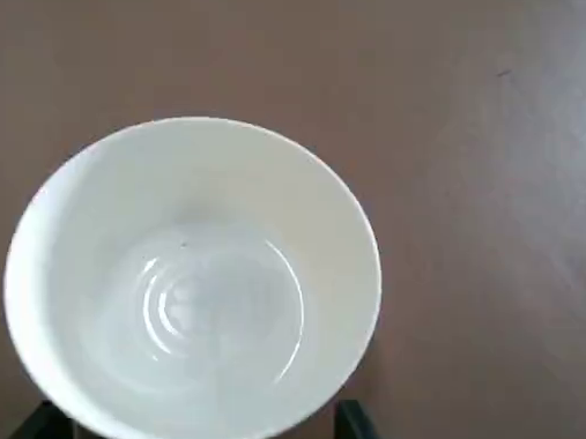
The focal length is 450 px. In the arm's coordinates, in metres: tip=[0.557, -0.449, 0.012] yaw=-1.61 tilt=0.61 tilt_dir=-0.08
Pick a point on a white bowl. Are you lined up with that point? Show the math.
White bowl: pixel (193, 289)
Where the gripper would land if lowered straight down: (205, 403)
Error right in the image ≈ -0.006 m
Error up in the image ≈ 0.047 m
Image right, in the arm's axes = (cos(yaw), sin(yaw)) = (cos(-1.61), sin(-1.61)) = (-0.039, -0.999)
Image up, in the arm's axes = (-sin(yaw), cos(yaw)) = (0.999, -0.039)
Move = error right × image right + error up × image up = -0.006 × (-0.039, -0.999) + 0.047 × (0.999, -0.039) = (0.047, 0.004) m
Goal = tip + move = (0.557, -0.449) + (0.047, 0.004) = (0.604, -0.445) m
Length of the move = √(0.047² + 0.004²) = 0.047 m
Lined up (within 0.02 m)? 0.047 ≥ 0.02, so no
